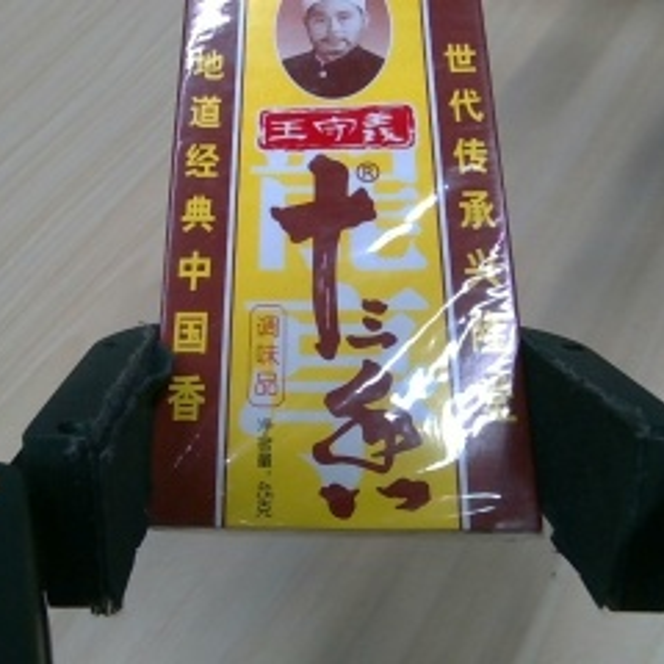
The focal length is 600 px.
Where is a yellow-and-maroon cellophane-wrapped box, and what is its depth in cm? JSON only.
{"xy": [341, 416], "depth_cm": 8.3}
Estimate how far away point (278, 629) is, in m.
0.161
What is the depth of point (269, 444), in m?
0.083
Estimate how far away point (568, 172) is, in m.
0.213
